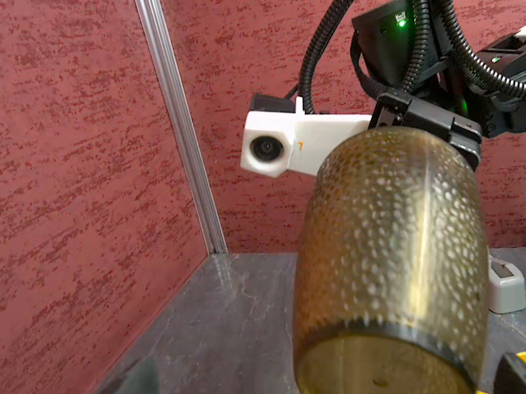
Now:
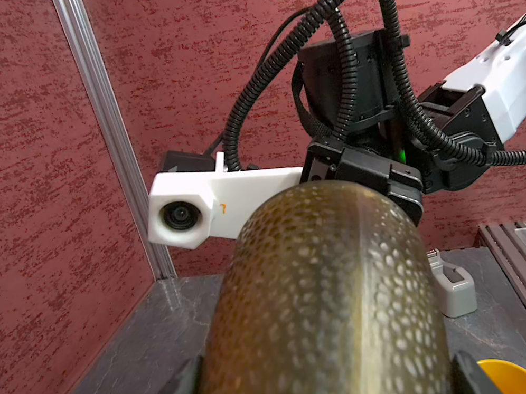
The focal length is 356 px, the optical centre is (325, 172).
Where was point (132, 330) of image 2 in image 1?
[187, 296]
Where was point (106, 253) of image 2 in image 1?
[168, 224]
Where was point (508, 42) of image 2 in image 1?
moved
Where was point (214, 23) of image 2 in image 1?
[273, 12]
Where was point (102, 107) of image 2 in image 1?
[169, 90]
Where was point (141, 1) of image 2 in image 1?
out of view
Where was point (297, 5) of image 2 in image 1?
out of view
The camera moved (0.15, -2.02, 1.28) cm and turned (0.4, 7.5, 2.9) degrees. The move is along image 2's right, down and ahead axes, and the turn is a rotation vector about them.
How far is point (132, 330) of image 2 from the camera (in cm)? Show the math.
Match in image 1: (187, 296)
Lens distortion: small, but non-square pixels can throw off triangulation
Depth ≈ 65.6 cm
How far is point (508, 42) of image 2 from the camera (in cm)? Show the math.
Match in image 1: it moved, so can't triangulate
Depth ≈ 29.4 cm
